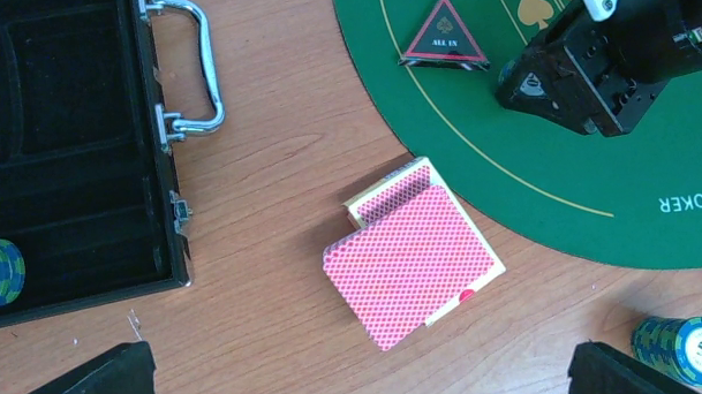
**Which half of the photo should I crop off to keep the case at (75, 137), left or right?**
right

**If you swept your gaze across the photo from one side edge to the other, which edge, right or left, should you start from to reach the case at (75, 137) as late as possible?**
right

